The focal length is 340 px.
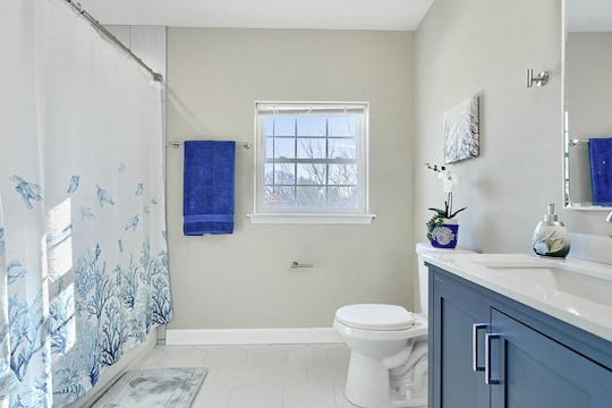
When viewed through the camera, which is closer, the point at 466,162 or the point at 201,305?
the point at 466,162

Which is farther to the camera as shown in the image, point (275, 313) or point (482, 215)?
point (275, 313)

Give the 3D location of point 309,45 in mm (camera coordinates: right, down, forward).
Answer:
(29, -1150, 2466)

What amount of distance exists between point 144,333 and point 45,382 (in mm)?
890

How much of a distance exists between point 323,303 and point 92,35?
2078 mm

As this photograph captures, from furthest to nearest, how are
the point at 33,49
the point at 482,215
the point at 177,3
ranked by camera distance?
the point at 177,3, the point at 482,215, the point at 33,49

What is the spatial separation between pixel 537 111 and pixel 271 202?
1.73 m

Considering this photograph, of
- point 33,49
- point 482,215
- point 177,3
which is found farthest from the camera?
point 177,3

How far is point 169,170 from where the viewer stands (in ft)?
8.04

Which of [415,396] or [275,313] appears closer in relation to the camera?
[415,396]

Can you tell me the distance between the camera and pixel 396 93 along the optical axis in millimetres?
2487

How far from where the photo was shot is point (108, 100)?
1.71 meters

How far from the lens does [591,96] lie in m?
0.99

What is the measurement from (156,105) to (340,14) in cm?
139

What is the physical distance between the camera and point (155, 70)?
2.44m

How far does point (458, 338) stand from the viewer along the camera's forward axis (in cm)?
98

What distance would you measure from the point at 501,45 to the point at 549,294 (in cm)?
119

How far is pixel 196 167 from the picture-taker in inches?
93.4

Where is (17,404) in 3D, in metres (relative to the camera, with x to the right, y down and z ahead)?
(-0.95, 0.66, 1.10)

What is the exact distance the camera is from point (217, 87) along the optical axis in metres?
2.45

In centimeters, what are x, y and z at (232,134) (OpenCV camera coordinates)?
(-53, -51, 246)

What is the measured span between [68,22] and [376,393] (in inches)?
86.5

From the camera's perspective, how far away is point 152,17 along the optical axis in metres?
2.34
